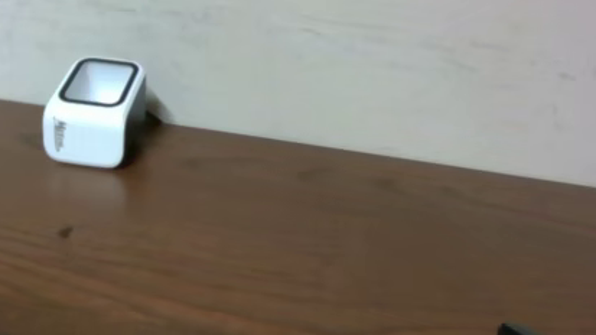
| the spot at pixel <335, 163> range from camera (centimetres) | 57.9 |
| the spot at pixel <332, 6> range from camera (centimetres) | 55.8 |
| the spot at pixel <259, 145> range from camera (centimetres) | 59.7 |
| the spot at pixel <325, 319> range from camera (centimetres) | 33.8 |
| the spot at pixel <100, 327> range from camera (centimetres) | 29.6 |
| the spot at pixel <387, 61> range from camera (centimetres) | 58.0 |
